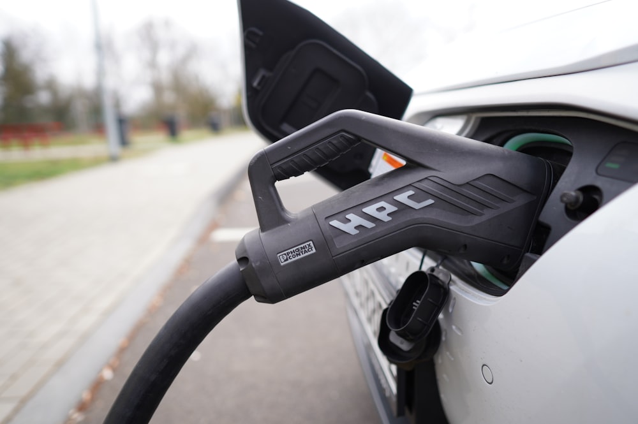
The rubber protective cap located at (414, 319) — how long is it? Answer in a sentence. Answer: In real life, the rubber protective cap located at (414, 319) is about 103 mm long.
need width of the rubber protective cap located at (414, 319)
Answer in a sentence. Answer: The rubber protective cap located at (414, 319) is approximately 57 mm in width.
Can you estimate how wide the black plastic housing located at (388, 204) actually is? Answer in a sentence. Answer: Width-wise, the black plastic housing located at (388, 204) comes in at 120 mm.
